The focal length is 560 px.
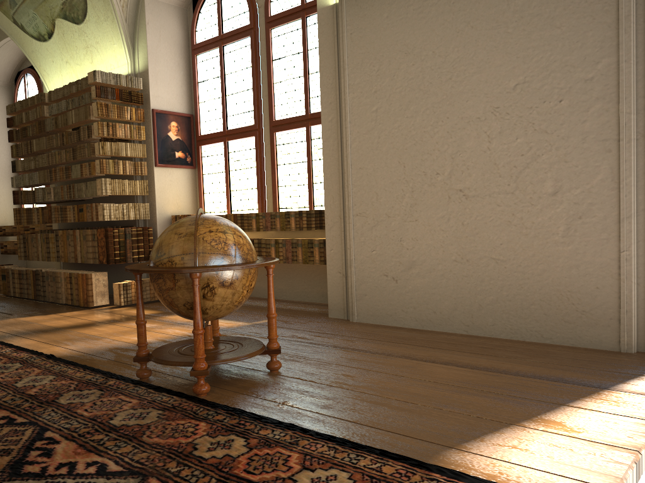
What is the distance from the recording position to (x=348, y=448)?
3123 millimetres

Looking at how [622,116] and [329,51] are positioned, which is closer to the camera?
[622,116]

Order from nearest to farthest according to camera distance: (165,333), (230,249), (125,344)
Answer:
(230,249) → (125,344) → (165,333)

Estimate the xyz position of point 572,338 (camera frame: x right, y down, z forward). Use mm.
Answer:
(2391, 819, 5347)

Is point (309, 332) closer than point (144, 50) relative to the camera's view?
Yes

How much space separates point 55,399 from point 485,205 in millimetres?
4344

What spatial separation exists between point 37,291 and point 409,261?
283 inches

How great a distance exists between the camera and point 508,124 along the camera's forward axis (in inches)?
220

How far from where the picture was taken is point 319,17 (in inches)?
282

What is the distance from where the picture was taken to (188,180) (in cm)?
1031

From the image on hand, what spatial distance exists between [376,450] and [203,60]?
342 inches

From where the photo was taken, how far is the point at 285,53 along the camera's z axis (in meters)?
8.77

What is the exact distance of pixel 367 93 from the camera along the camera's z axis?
6.65 meters

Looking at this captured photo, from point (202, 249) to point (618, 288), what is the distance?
370cm

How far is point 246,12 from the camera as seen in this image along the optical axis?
9265 mm

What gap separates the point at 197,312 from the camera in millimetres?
4205

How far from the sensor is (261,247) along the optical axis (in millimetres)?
8527

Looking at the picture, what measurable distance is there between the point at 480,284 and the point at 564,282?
0.85m

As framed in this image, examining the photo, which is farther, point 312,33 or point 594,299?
point 312,33

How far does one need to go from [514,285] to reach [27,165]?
955cm

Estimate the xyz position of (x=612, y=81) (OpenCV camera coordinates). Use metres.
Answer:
(2.58, -1.53, 4.97)

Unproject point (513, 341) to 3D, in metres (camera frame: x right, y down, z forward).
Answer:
(1.93, 0.90, 5.65)

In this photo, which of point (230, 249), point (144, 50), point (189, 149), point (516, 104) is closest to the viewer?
point (230, 249)
